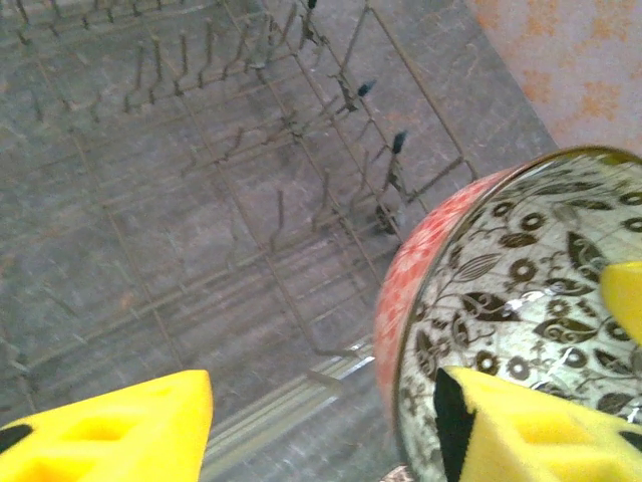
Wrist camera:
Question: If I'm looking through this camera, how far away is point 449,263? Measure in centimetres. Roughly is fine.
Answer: around 15 centimetres

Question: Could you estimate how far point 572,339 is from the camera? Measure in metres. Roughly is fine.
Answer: around 0.16 metres

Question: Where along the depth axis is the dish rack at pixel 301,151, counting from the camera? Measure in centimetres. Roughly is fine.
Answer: around 45 centimetres

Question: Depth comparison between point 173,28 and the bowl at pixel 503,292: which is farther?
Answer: point 173,28

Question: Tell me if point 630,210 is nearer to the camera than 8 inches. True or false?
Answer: true

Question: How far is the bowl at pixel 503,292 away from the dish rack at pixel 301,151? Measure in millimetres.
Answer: around 324 millimetres

